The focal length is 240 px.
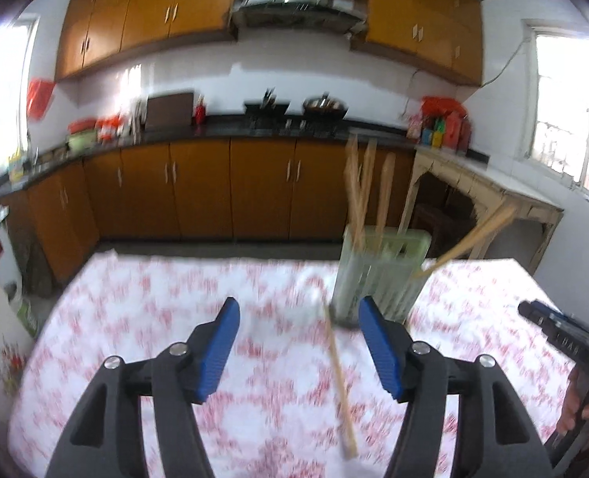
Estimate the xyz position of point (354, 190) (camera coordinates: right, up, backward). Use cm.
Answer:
(5.5, 4.5, -21.4)

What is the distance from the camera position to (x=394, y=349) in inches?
3.10

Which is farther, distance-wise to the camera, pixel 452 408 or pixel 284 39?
pixel 284 39

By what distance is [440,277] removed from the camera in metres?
0.48

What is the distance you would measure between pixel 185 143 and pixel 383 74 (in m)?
1.65

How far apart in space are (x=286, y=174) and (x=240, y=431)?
4.469 feet

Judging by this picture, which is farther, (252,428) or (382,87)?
(382,87)

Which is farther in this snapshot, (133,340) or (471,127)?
(471,127)

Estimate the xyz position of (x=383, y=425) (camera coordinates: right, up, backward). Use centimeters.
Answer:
(10.8, -22.9, -21.4)

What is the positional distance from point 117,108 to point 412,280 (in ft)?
7.95

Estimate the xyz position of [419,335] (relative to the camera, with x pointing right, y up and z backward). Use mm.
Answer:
(208, -160, -339)

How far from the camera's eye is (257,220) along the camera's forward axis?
157.3 centimetres

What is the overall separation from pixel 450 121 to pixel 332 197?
1219 mm

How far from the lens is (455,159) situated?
1.05m

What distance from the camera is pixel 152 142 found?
1.20m

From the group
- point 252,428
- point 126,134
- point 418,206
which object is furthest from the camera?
point 126,134

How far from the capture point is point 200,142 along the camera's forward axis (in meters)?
1.25

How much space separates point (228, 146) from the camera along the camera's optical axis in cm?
129.0

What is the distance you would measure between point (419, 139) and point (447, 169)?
93.1cm

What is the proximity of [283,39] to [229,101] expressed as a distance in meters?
0.68

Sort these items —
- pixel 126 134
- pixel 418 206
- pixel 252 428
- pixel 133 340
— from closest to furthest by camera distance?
1. pixel 252 428
2. pixel 133 340
3. pixel 418 206
4. pixel 126 134

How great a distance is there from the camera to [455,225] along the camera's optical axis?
118.0cm

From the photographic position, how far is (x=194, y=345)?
3.18 inches
